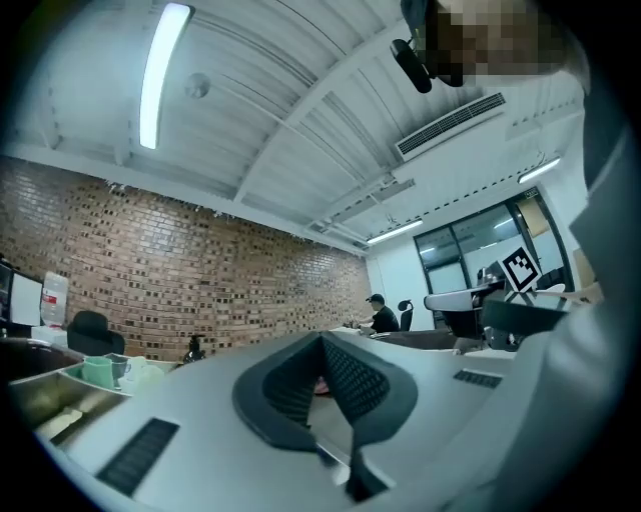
Prompt: At what distance from the camera does point (378, 142) appear in centimeters? Spell it out.
Response: two hundred eleven centimetres

Prompt: Is point (225, 129) further away from the camera than point (390, 242)?
Response: no

Prompt: Quick one: depth of point (446, 197) in centimeters? Spell it out.
Response: three hundred forty-three centimetres

Prompt: which of point (437, 288) and point (214, 149) does the camera see from farther away
Response: point (437, 288)

Prompt: What's the range from the camera to point (340, 169) in centimeters? Spell it out.
Response: two hundred sixty centimetres

Prompt: need distance point (225, 129) to point (390, 242)
Answer in centimeters. Spell it out.
Response: five hundred fifty-six centimetres

